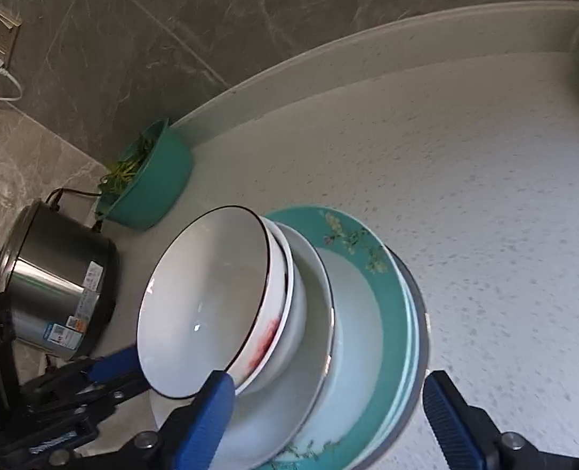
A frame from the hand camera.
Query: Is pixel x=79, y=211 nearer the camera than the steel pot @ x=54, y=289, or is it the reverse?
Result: The steel pot @ x=54, y=289 is closest.
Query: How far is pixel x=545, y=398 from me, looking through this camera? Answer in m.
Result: The camera is 0.122 m from pixel x=545, y=398.
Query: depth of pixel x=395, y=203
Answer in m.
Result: 0.254 m or so.
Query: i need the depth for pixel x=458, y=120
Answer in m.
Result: Its depth is about 0.257 m.
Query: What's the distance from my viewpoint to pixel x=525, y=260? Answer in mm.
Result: The depth is 171 mm.
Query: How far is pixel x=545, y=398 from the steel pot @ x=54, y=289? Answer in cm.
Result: It's about 57.0 cm.
